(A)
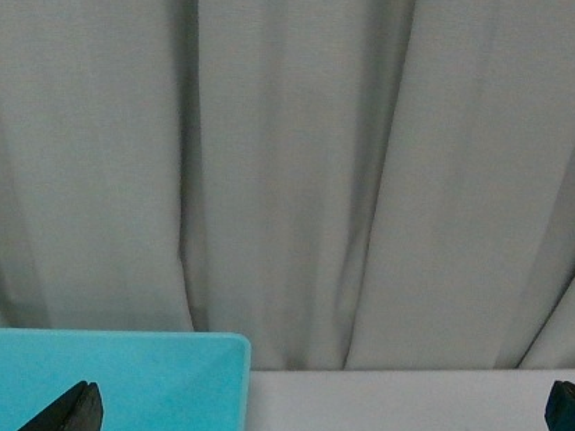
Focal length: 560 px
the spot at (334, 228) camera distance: 40 centimeters
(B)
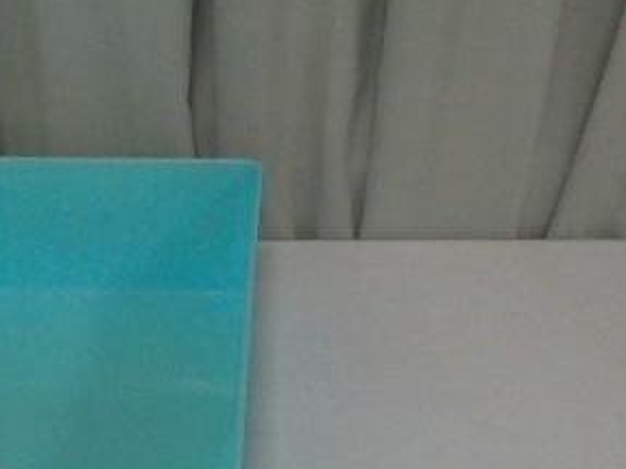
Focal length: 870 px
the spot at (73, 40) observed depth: 57 centimeters
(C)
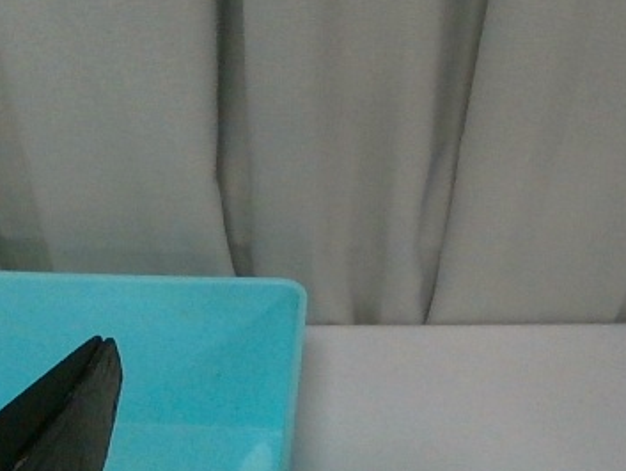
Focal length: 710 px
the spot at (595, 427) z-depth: 42 centimeters
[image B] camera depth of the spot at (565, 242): 70 centimeters
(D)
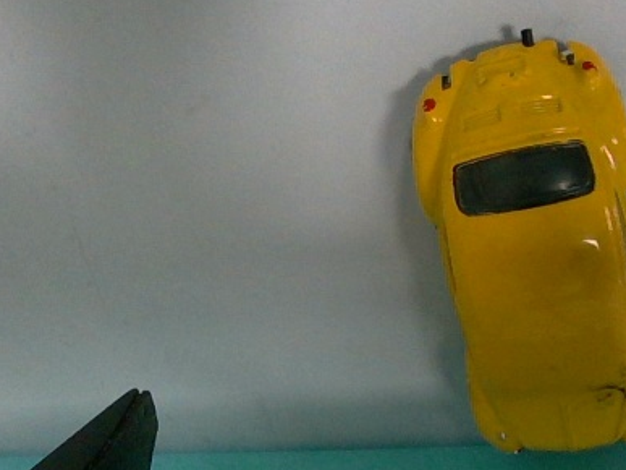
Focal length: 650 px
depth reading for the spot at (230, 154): 17 centimeters
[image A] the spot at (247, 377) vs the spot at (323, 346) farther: The spot at (323, 346)
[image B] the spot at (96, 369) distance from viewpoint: 53 centimeters
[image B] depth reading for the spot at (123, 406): 50 centimeters
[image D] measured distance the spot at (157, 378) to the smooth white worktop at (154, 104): 9 centimeters
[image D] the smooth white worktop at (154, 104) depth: 17 centimeters
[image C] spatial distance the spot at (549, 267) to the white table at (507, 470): 13 centimeters
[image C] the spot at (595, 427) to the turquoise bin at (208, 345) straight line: 23 centimeters
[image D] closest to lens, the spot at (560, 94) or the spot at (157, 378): The spot at (560, 94)
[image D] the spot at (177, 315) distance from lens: 20 centimeters
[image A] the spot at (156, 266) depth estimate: 40 centimeters
